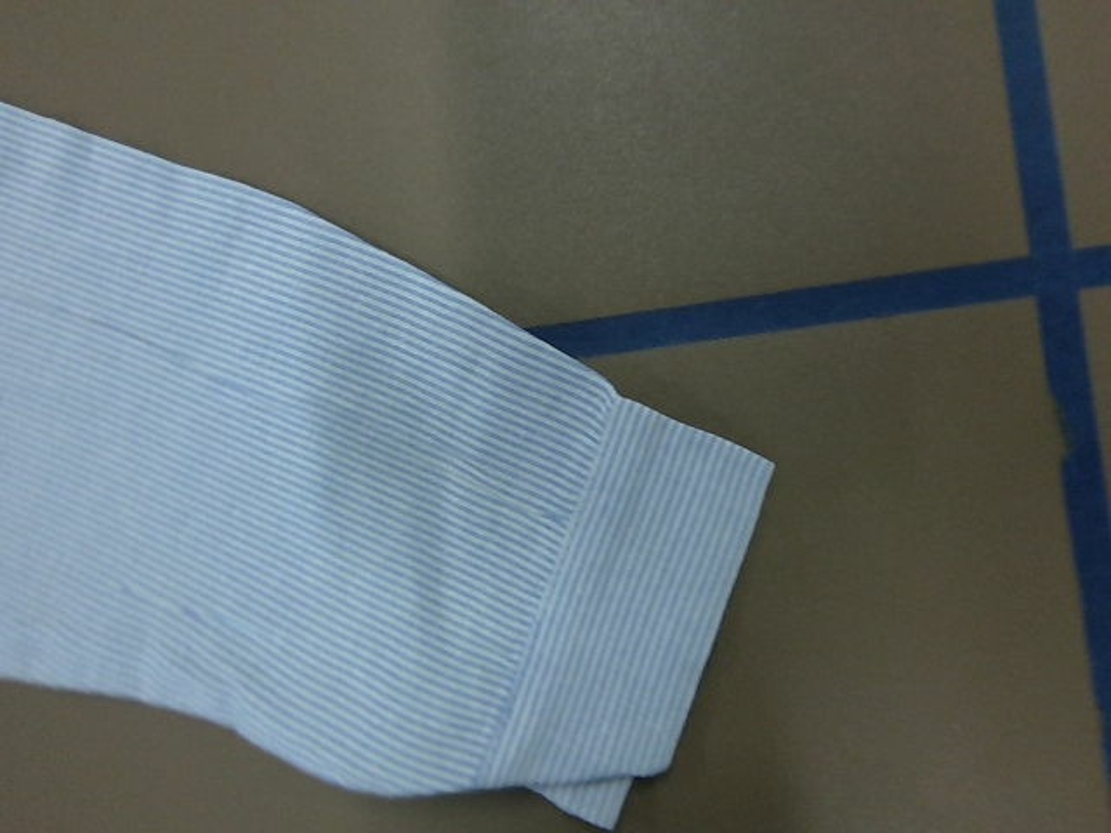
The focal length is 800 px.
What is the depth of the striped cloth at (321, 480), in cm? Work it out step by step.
Actual span ≈ 13.3 cm
Opposite edges: (236, 732), (396, 260)
Span in the image = √((396 - 236)² + (732 - 260)²) = 498 px
Distance from the camera = focal length × actual span / span in the image = 800 × 13.3 / 498 = 21.4 cm
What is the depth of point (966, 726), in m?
0.200
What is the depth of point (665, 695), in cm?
20.4
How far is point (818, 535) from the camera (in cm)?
20.5
